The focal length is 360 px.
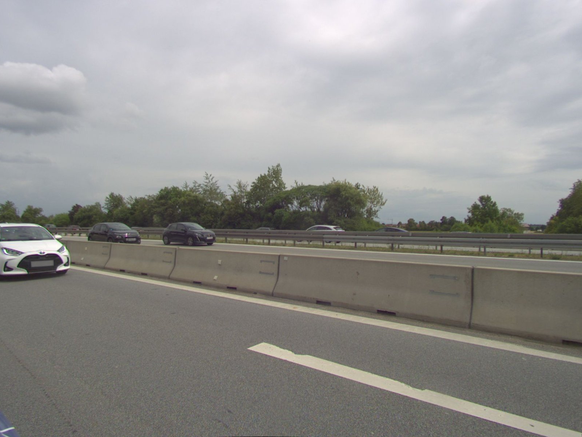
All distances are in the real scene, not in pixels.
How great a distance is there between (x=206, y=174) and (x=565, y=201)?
6268cm

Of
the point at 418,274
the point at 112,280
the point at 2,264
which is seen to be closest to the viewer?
the point at 418,274

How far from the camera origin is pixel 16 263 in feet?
33.4

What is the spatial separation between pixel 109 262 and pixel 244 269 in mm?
5817

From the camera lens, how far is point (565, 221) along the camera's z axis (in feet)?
198

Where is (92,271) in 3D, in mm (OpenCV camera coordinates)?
(-6160, 1578, 10846)

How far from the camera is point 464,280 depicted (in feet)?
17.5

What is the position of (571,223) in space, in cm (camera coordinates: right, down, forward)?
(3770, 68, 5176)

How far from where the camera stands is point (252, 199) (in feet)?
209

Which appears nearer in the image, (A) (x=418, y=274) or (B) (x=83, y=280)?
(A) (x=418, y=274)

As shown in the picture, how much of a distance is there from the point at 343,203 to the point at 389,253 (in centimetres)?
3425

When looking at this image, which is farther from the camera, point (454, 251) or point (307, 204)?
point (307, 204)

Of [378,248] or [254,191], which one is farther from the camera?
[254,191]

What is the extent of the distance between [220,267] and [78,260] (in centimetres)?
731

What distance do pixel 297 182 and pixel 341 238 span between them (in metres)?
47.0

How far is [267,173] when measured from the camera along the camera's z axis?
63.7 meters

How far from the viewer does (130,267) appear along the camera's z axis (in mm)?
10398

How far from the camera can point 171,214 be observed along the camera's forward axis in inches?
3030

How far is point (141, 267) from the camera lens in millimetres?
10118

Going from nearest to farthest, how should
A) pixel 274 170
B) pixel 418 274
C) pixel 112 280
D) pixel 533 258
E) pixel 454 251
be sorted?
pixel 418 274 → pixel 112 280 → pixel 533 258 → pixel 454 251 → pixel 274 170

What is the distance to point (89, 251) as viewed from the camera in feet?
40.2

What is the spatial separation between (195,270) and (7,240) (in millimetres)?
6469

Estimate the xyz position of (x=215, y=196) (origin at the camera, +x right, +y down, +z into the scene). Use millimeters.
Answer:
(-15750, -4561, 74624)
